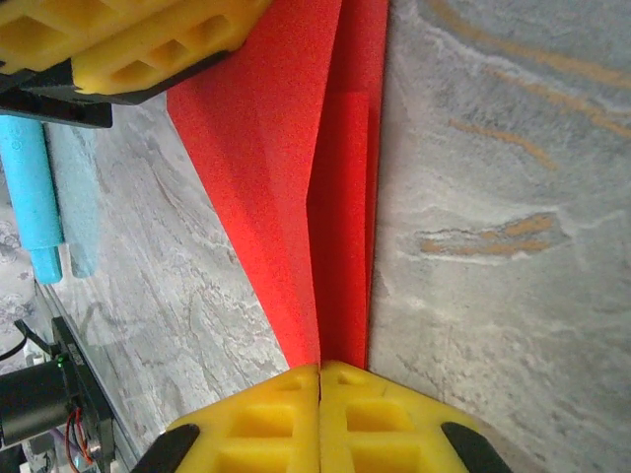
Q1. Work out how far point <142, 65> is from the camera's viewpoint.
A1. about 9.8cm

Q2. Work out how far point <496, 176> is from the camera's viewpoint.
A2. about 6.1cm

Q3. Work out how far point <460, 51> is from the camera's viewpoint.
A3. about 6.2cm

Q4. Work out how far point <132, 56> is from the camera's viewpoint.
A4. about 8.9cm

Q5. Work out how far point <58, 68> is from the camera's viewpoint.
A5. about 8.8cm

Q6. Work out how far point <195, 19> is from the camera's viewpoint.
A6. about 8.4cm

